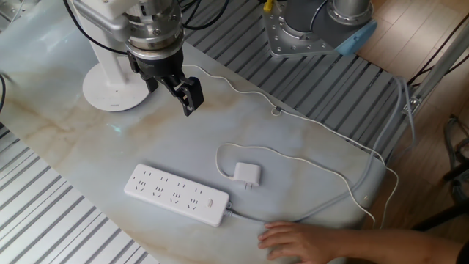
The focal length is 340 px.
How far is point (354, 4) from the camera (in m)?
0.782
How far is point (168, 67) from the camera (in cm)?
52.1
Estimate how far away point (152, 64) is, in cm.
50.7
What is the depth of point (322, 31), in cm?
90.9
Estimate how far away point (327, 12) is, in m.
0.862
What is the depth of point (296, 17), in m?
0.957
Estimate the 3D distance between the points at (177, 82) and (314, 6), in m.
0.527
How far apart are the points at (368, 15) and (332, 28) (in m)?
0.089
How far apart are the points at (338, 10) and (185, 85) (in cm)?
48.8
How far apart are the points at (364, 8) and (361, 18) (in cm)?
3.3
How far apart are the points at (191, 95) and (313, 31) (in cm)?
53.0
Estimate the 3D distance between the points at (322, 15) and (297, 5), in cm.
8.1
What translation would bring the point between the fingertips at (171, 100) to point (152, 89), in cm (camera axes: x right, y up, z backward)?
-3.8, 2.1, -0.8
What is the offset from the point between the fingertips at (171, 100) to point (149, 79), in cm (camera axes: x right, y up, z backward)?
-3.8, 3.7, 1.7
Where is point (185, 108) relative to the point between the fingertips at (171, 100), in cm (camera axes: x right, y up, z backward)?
3.3, -2.0, 4.2
